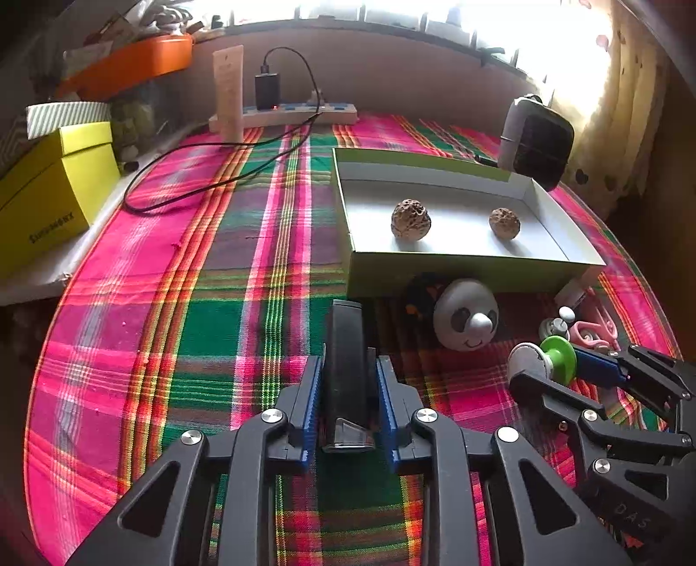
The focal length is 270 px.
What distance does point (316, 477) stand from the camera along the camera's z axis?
96mm

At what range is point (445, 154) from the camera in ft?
1.094

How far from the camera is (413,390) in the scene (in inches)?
3.64

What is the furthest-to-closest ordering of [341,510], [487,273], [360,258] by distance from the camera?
[487,273] → [360,258] → [341,510]

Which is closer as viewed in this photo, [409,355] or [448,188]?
[409,355]

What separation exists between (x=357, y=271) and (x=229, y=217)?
131 mm

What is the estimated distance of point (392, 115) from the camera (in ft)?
1.530

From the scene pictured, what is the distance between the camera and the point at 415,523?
8.3 cm

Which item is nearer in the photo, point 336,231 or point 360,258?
point 360,258

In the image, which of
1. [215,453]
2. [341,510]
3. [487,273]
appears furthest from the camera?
[487,273]

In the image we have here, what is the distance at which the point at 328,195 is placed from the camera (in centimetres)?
22.5

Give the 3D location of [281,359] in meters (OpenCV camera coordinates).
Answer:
(-0.033, 0.032, 0.130)

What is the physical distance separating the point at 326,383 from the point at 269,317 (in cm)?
5.9

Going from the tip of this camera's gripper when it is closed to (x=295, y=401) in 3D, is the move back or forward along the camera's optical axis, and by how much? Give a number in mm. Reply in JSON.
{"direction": "back", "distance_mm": 43}

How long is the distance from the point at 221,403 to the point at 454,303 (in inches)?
4.96

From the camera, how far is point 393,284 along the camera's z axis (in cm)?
14.8

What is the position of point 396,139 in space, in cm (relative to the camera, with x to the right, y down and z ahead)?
(7.3, -23.8, 35.3)

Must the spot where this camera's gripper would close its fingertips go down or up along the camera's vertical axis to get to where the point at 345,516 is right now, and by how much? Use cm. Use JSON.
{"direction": "down", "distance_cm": 5.8}

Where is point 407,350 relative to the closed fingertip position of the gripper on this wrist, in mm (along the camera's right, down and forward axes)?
(32, -6, 8)

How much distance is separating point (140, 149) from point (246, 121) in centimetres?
20.3

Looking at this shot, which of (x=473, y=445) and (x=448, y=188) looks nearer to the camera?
(x=473, y=445)

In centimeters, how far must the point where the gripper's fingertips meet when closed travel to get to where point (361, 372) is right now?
2.7

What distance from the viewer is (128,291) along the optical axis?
14.4 cm

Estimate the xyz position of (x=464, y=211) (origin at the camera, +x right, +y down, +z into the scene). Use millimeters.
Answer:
(111, -81, 229)

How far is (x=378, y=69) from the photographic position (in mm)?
422

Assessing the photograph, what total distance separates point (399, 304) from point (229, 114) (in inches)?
12.72

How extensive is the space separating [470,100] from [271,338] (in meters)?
0.697
